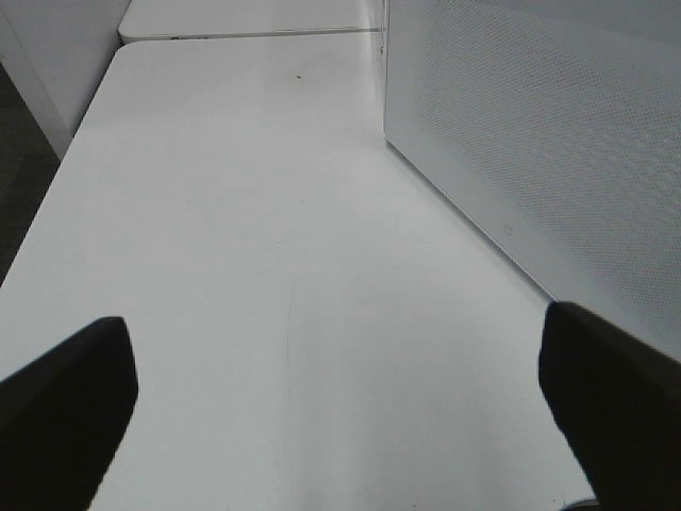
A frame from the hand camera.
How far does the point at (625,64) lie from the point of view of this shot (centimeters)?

28.1 cm

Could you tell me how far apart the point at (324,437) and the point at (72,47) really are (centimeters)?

52.2 cm

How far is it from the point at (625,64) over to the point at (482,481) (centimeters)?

26.1 cm

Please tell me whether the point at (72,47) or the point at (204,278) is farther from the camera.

The point at (72,47)

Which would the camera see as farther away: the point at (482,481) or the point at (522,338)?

The point at (522,338)

